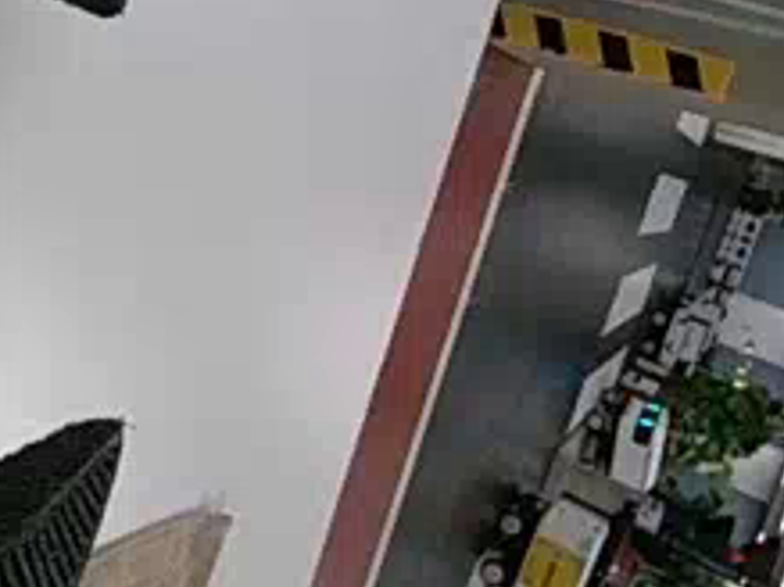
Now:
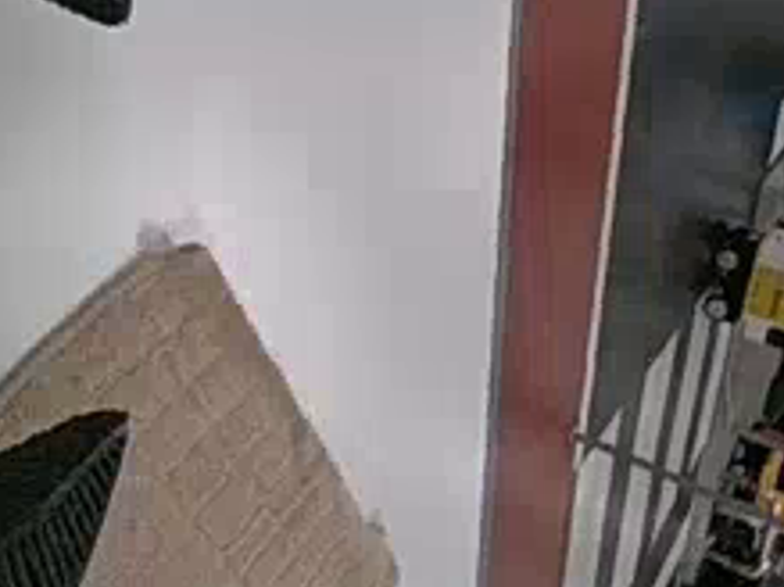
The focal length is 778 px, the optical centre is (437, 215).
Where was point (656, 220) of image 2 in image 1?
[453, 474]
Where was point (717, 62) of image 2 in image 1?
[535, 335]
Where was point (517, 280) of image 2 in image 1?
hidden
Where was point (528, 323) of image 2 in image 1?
hidden
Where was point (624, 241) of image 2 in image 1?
[419, 492]
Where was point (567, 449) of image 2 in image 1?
out of view
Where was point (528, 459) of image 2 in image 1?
out of view
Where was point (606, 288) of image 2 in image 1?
[392, 537]
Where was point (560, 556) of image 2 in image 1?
out of view
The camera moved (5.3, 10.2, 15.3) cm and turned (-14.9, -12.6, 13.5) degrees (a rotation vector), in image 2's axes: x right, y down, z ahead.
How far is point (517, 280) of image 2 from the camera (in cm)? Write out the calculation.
Match in image 1: hidden, so can't triangulate
Estimated depth ≈ 266.7 cm
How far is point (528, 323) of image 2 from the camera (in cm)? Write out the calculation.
Match in image 1: hidden, so can't triangulate
Estimated depth ≈ 283.9 cm
